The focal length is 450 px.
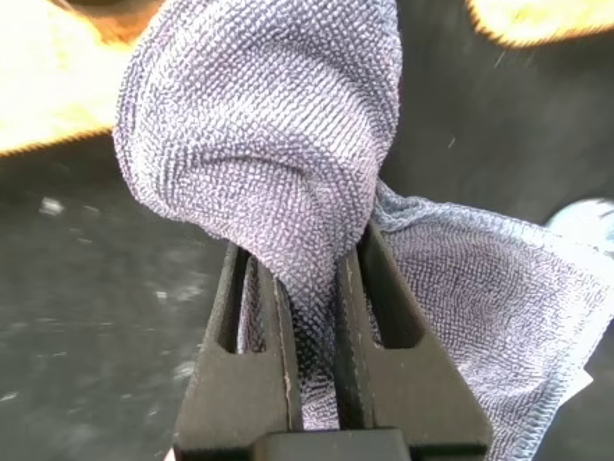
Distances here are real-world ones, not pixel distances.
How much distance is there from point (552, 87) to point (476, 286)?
135 millimetres

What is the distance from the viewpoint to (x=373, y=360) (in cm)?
7.6

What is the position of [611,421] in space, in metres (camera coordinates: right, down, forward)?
(0.153, 0.097, 0.243)

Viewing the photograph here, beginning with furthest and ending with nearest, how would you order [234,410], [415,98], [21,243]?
[415,98] > [21,243] > [234,410]

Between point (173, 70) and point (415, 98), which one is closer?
point (173, 70)

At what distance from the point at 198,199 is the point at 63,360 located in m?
0.136

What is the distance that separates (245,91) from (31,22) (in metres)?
0.130

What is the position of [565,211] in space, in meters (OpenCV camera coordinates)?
(0.120, -0.009, 0.223)

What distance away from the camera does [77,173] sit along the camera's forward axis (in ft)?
0.569

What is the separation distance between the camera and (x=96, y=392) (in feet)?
0.602

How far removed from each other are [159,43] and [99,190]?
0.115 metres

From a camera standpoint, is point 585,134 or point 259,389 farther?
point 585,134

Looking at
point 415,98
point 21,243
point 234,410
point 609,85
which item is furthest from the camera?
point 609,85

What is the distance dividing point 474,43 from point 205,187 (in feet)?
0.554

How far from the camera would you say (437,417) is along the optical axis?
69mm

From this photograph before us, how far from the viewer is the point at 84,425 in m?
0.184

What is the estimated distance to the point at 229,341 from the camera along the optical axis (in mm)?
82

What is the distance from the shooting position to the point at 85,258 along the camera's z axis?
0.178m

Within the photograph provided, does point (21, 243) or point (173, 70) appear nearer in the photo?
point (173, 70)

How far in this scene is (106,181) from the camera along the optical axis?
17.6cm

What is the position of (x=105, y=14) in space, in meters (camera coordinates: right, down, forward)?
(-0.067, -0.072, 0.143)

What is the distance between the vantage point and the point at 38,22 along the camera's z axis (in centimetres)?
15.8

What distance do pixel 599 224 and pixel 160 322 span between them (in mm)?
189
